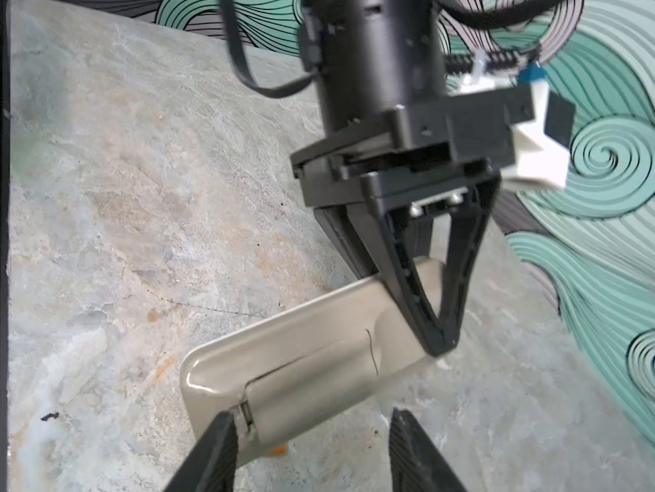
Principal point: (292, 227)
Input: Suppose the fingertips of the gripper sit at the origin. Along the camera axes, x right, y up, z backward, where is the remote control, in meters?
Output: 0.013, 0.014, -0.054
